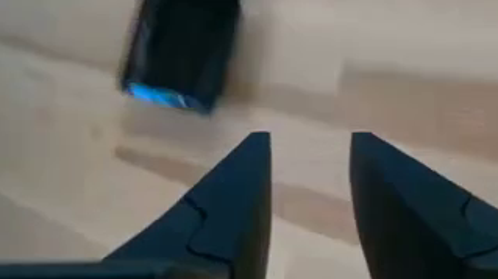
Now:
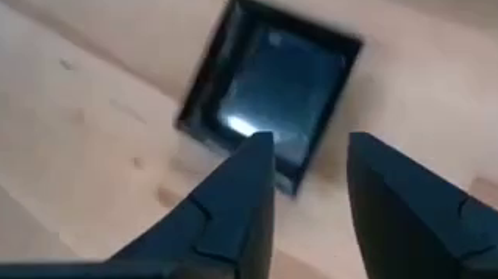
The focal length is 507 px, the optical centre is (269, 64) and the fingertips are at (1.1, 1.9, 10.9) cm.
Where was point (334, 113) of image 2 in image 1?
[234, 47]
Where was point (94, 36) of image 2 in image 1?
[50, 44]
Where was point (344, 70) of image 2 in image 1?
[235, 13]
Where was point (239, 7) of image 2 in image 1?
out of view
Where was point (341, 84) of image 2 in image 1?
[234, 24]
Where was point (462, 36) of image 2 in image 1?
out of view
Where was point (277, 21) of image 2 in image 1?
out of view
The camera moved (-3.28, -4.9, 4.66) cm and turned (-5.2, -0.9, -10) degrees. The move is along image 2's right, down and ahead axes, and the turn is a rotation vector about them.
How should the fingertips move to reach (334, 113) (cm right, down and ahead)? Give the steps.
Same point in image 1: (234, 47)
Lens distortion: small
Corrected for the turn = (234, 47) rotated by (5.2, 0.9, 10) degrees = (249, -4)
Parallax in y = -4 - 113 = -117 px
Pixels from centre = -4 - 64 = -68 px
Depth = (focal length × move down - pixels from centre × move ahead) / parallax = (507 × (-4.9) - (-68) × 4.66) / (-117) = (-2484.3 - (-316.88)) / (-117) = -2167.42 / (-117) = 18.5 cm
Right of the camera = (x - centre x) × depth / focal length = (334 - 269) × 18.5 / 507 = 2.4 cm
Down from the camera = (y - centre y) × depth / focal length = (113 - 64) × 18.5 / 507 = 1.8 cm
From the fingertips = (right, down, depth) - fingertips = (2.4, 1.8, 18.5) - (1.1, 1.9, 10.9) = (1.3, -0.1, 7.6) cm
Between the fingers? no
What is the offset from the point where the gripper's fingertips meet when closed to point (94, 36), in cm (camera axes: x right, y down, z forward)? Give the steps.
Same point in image 1: (50, 44)
Lens distortion: small
Corrected for the turn = (50, 44) rotated by (5.2, 0.9, 10) degrees = (68, -39)
Parallax in y = -39 - 36 = -75 px
Pixels from centre = -39 - 64 = -103 px
Depth = (focal length × move down - pixels from centre × move ahead) / parallax = (507 × (-4.9) - (-103) × 4.66) / (-75) = (-2484.3 - (-479.98)) / (-75) = -2004.32 / (-75) = 26.7 cm
Right of the camera = (x - centre x) × depth / focal length = (94 - 269) × 26.7 / 507 = -9.2 cm
Down from the camera = (y - centre y) × depth / focal length = (36 - 64) × 26.7 / 507 = -1.5 cm
From the fingertips = (right, down, depth) - fingertips = (-9.2, -1.5, 26.7) - (1.1, 1.9, 10.9) = (-10.3, -3.4, 15.8) cm
Between the fingers? no
